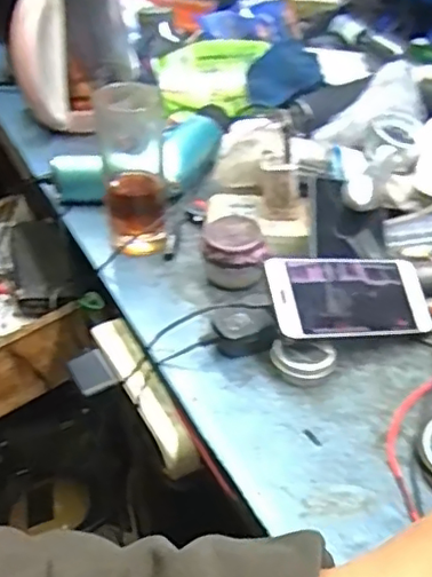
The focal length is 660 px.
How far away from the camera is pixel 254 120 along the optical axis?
90.1 centimetres

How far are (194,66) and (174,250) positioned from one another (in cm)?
37.0

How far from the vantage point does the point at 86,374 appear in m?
0.607

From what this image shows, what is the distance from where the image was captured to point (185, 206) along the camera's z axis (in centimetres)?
75.9

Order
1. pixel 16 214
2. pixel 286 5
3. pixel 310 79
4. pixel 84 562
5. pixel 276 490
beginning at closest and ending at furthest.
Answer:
pixel 84 562, pixel 276 490, pixel 310 79, pixel 16 214, pixel 286 5

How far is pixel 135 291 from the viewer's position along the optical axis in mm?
671

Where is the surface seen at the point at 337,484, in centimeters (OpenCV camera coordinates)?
(8.8, 14.1, 46.2)

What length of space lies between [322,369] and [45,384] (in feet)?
1.346

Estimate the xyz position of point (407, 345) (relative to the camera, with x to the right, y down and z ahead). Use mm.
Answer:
(172, 51, 584)

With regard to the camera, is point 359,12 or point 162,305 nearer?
point 162,305

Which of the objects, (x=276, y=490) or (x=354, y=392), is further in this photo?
(x=354, y=392)

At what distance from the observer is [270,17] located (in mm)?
1105

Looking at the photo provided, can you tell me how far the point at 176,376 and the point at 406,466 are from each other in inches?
7.89

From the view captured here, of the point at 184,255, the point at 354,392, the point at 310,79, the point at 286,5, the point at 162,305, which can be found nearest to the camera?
the point at 354,392

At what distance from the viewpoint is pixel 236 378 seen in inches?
21.79

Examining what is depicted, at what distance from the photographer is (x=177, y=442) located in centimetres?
53.8

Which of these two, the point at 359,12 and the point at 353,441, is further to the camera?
the point at 359,12

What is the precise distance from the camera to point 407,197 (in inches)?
28.63

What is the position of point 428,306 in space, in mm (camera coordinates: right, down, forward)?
(196, 16, 603)

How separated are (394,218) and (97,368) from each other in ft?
1.123

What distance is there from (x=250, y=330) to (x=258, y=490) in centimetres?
14.8

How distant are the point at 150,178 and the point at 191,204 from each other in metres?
0.093

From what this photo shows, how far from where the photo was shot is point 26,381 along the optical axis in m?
0.796
